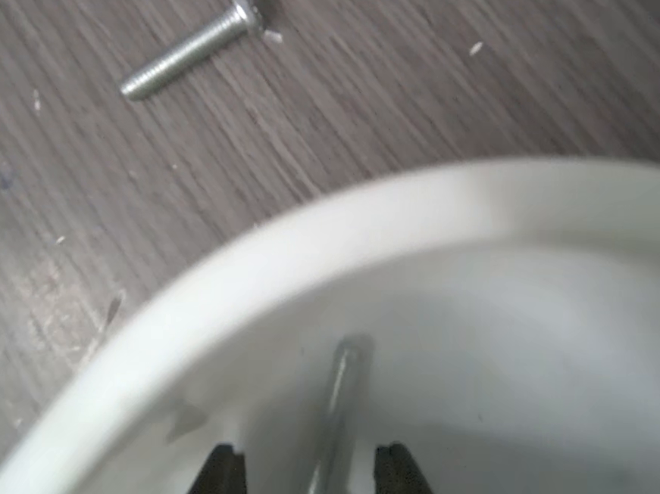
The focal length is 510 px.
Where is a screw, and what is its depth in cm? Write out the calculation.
Position in the image: (241, 18)
Edge pixels: (120, 88), (255, 7)
Size in the image = √((255 - 120)² + (88 - 7)²) = 157 px
Physical size ≈ 3.3 cm
Distance from the camera = focal length × physical size / size in the image = 510 × 3.3 / 157 = 10.7 cm
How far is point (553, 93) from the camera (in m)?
0.10
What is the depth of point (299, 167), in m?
0.11
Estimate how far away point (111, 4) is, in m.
0.11
